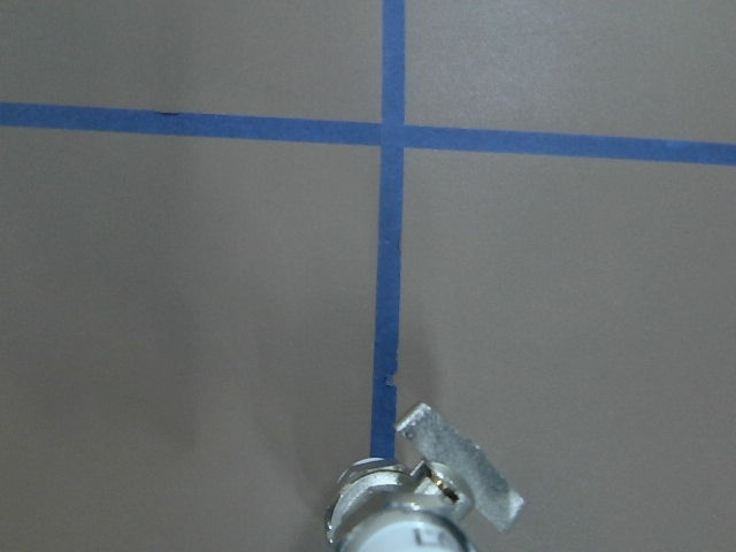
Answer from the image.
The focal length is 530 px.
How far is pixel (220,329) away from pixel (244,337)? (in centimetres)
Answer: 1.0 cm
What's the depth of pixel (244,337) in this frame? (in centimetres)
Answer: 21.6 cm
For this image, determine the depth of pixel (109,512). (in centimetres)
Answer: 20.6 cm
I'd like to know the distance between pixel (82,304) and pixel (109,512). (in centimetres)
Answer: 8.2 cm
